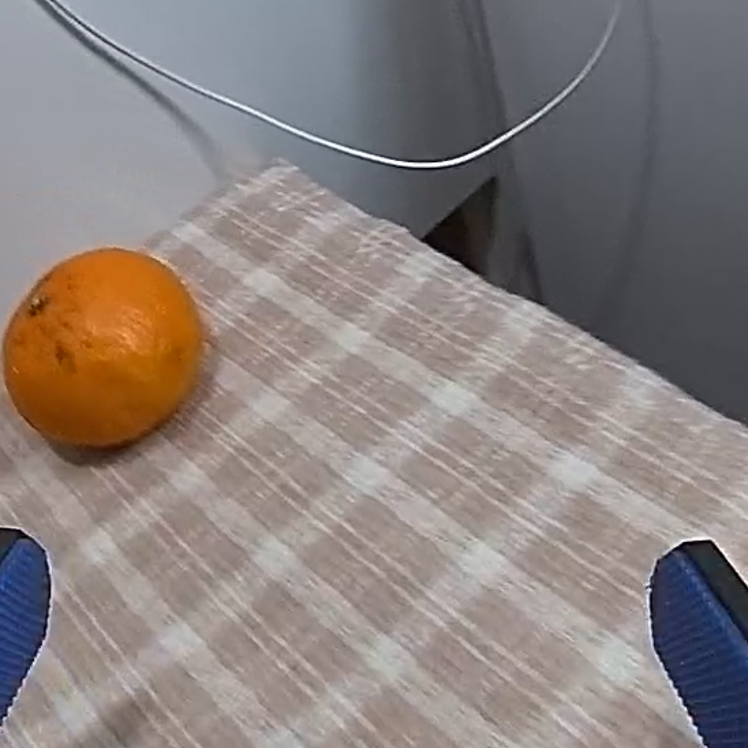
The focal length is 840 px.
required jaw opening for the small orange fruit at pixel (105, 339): 7.0 cm
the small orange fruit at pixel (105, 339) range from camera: 25.7 cm
